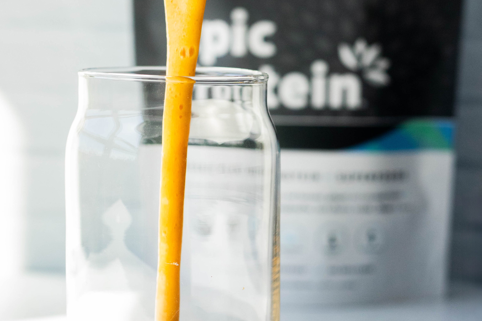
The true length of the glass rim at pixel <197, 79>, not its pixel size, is 66 millimetres.
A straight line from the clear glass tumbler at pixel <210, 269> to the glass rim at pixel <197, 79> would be 71 millimetres long.
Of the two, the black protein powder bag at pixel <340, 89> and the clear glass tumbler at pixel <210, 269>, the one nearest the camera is the clear glass tumbler.
